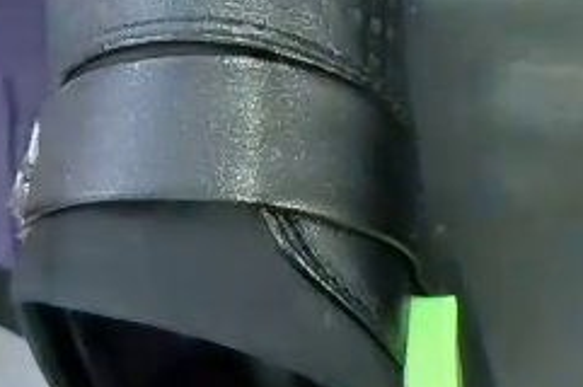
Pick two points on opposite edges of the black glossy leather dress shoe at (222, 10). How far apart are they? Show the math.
Physical size ~ 5.8 cm
Endpoints: (49, 10), (402, 10)
Size in the image = 402 - 49 = 353 px
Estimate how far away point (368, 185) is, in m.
0.125
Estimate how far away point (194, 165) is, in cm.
11.3
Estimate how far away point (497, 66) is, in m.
0.231
